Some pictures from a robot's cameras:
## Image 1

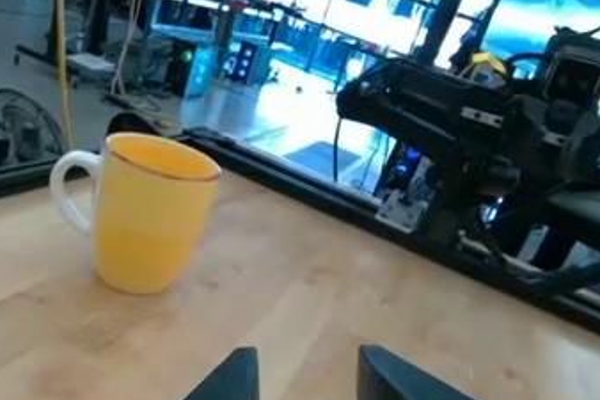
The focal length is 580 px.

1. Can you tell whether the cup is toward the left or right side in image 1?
left
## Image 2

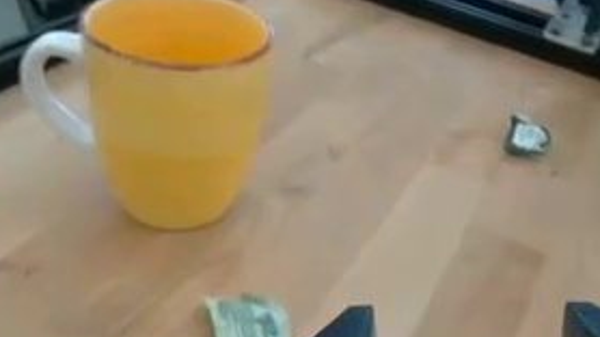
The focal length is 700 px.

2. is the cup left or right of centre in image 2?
left
